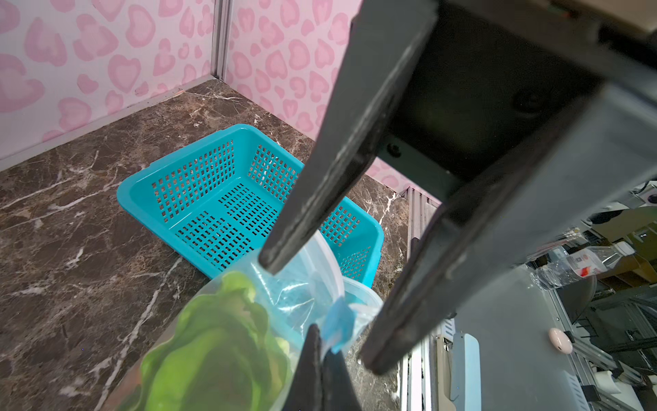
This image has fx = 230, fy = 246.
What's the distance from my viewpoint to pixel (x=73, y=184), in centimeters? 36.9
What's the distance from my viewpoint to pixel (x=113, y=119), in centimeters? 47.8
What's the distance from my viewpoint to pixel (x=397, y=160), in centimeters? 11.1
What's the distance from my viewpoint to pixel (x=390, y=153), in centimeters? 11.1
